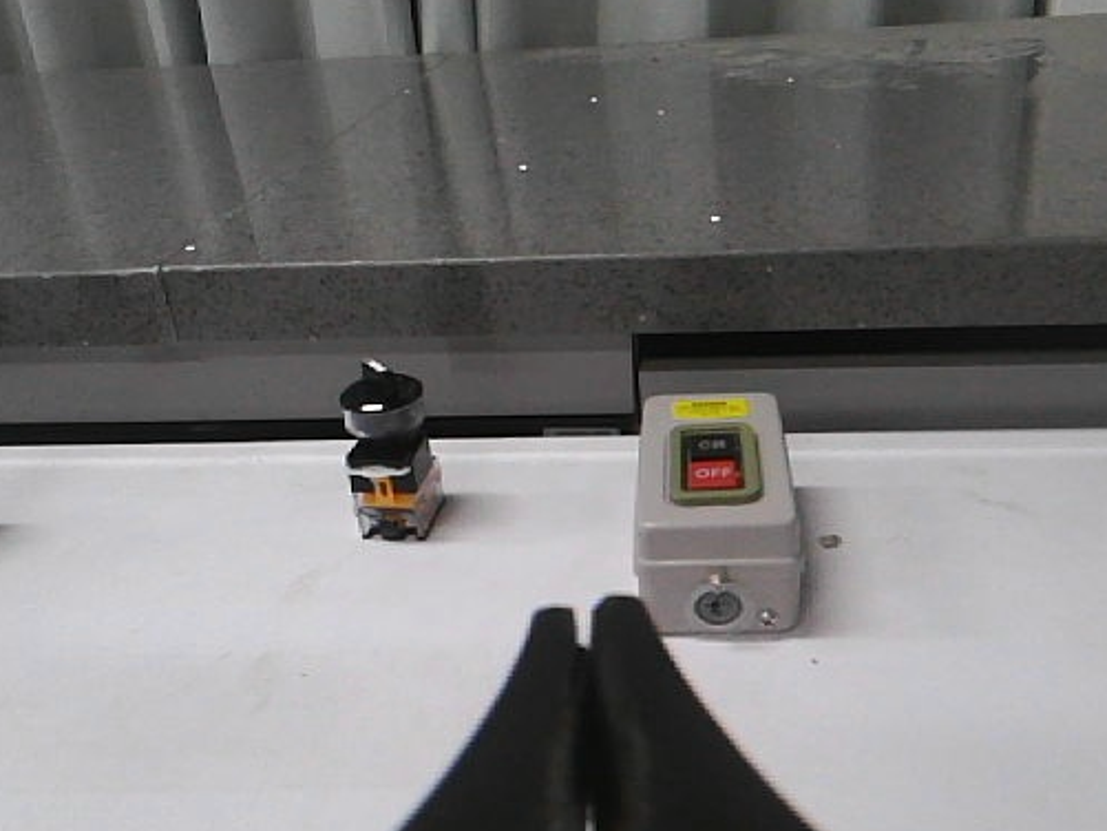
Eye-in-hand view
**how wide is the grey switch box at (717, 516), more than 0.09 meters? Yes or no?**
No

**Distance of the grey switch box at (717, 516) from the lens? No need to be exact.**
38 centimeters

